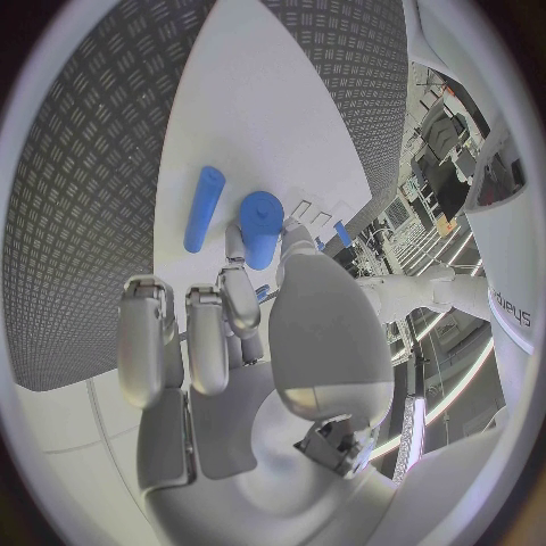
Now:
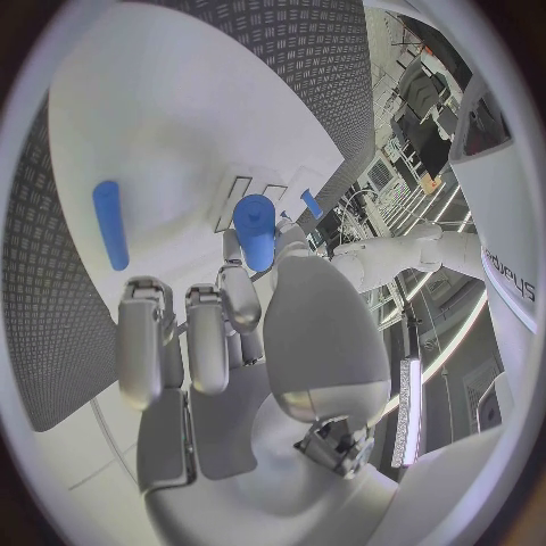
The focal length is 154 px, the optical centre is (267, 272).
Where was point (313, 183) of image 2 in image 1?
[345, 216]
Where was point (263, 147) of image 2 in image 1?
[321, 178]
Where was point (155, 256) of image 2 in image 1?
[211, 252]
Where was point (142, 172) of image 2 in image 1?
[234, 170]
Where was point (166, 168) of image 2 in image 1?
[252, 175]
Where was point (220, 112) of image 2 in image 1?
[302, 142]
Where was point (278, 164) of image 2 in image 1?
[326, 195]
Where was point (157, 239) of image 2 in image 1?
[220, 236]
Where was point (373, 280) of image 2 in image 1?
[388, 314]
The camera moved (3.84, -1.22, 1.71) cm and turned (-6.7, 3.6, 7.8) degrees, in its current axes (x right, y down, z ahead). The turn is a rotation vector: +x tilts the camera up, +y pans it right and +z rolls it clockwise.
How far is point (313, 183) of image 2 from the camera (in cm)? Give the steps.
Match in image 1: (345, 216)
Lens distortion: too large to triangulate
Depth ≈ 24.9 cm
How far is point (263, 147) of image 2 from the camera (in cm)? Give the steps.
Match in image 1: (321, 178)
Lens distortion: too large to triangulate
Depth ≈ 11.9 cm
